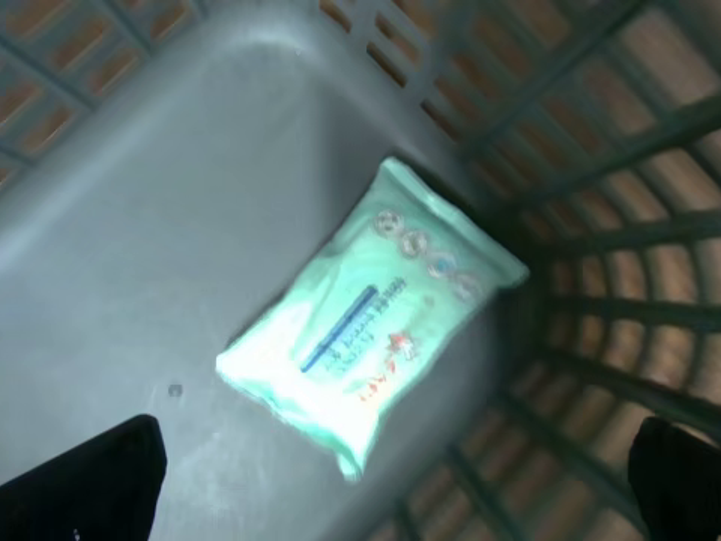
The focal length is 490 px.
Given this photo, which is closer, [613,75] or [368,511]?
[613,75]

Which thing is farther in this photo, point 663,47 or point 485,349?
point 485,349

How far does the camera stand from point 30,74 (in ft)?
0.622

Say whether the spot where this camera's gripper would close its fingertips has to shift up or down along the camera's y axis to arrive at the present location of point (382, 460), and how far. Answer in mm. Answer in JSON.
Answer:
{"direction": "down", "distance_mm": 58}

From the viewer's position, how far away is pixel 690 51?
0.360 ft

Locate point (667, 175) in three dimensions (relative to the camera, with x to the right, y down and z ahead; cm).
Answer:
(9.2, -2.8, 13.8)

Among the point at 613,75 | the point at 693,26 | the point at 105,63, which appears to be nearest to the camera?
the point at 693,26

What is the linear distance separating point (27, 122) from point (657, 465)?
242 millimetres

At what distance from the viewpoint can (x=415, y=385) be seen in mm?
236

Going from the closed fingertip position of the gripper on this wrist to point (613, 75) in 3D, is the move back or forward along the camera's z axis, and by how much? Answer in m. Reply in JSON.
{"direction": "forward", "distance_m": 0.036}

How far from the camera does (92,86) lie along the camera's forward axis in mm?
217

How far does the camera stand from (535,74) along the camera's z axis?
0.505 feet

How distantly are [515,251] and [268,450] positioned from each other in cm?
15.2

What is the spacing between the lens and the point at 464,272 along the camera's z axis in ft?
0.708

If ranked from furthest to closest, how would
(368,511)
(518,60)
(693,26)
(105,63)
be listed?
(368,511) → (105,63) → (518,60) → (693,26)

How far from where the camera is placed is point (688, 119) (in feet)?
0.395

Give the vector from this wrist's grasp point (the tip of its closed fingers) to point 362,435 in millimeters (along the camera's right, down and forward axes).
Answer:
(-5, 36, 113)

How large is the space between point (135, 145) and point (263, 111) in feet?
0.203

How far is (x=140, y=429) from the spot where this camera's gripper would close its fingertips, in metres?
0.048

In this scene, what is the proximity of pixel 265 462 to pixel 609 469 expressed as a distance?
0.154m

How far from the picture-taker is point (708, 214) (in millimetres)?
135

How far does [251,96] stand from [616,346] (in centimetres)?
19.7

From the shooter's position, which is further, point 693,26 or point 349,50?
point 349,50

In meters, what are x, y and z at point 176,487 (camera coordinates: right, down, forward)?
(-0.087, 0.103, 0.236)

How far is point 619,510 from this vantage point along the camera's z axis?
0.140 metres

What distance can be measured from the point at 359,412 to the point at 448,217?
0.095m

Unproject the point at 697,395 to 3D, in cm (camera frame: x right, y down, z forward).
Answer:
(10.1, 3.8, 13.9)
